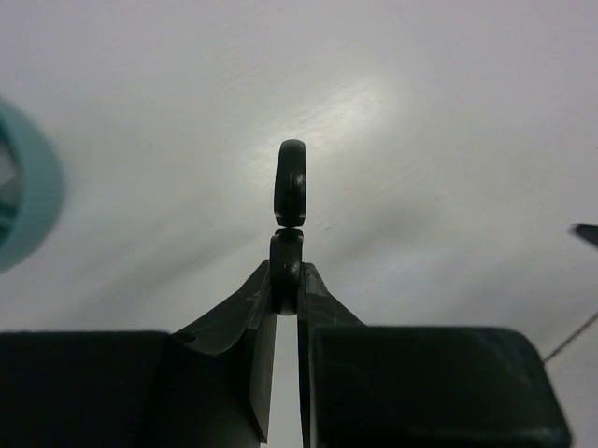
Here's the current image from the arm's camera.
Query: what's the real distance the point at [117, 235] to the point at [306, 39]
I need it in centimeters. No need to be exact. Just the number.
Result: 26
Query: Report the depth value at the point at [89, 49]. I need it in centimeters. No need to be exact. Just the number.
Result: 31
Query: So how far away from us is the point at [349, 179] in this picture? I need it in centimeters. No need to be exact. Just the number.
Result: 38
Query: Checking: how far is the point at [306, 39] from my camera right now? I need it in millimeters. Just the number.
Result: 355
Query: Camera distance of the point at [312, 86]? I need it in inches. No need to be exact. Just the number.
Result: 14
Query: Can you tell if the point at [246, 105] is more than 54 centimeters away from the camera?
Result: No
